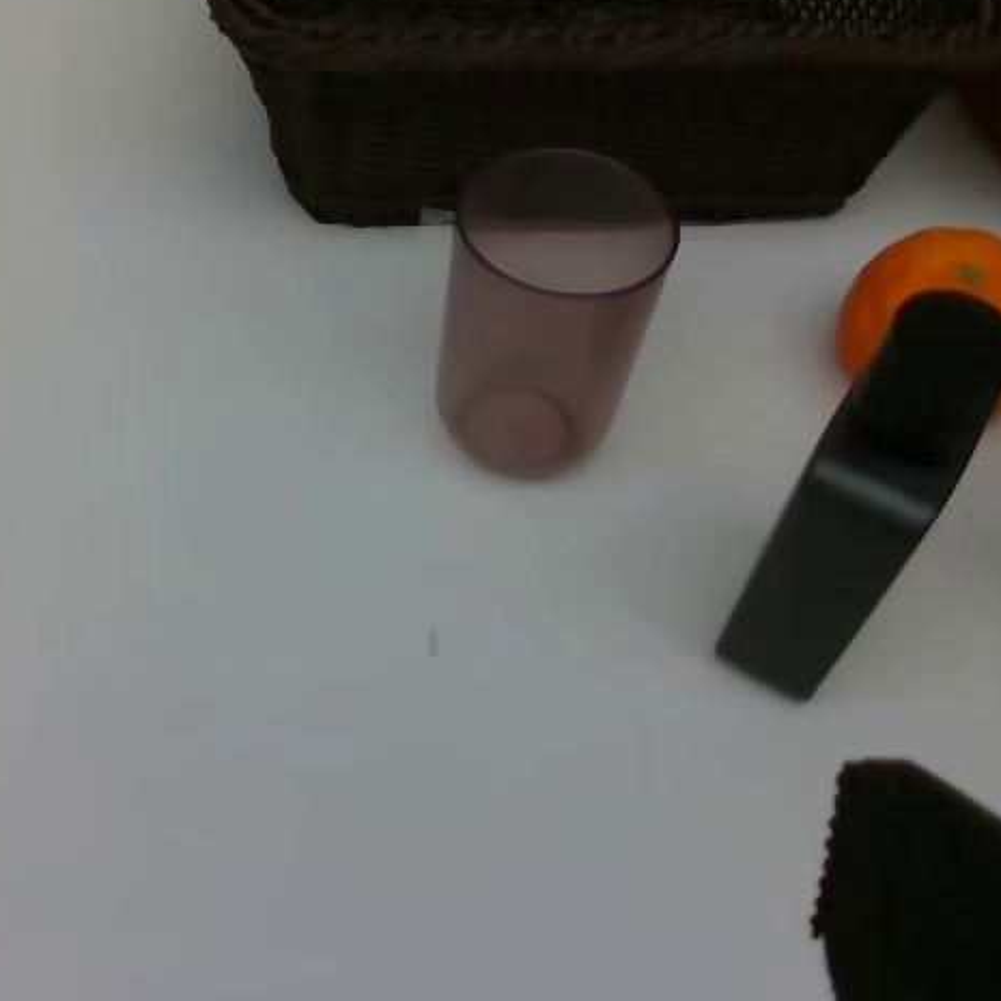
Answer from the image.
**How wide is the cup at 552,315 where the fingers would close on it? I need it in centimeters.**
6

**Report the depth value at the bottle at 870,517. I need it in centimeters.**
34

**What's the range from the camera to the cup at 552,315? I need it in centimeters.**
39

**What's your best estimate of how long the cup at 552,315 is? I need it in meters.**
0.11

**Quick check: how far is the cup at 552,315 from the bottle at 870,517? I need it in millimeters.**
106

